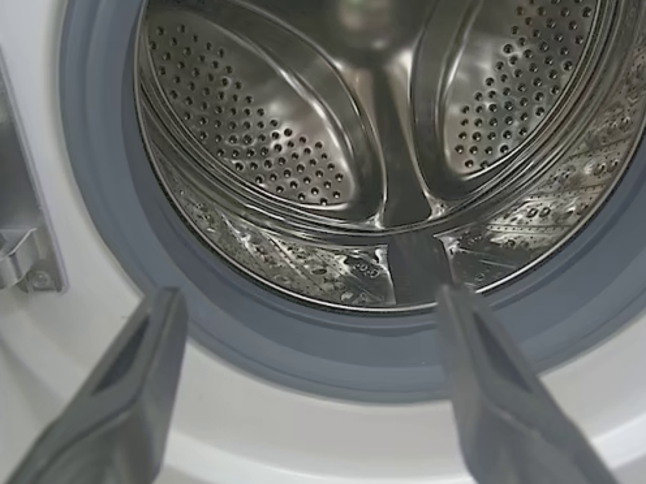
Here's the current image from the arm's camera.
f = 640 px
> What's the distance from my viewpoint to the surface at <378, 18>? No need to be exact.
66 centimeters
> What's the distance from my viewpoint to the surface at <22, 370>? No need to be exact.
37 centimeters
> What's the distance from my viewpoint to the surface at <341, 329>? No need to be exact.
45 centimeters
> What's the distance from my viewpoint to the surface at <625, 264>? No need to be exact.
36 centimeters
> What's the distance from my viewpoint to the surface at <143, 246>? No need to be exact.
35 centimeters
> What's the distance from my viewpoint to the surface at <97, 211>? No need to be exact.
34 centimeters
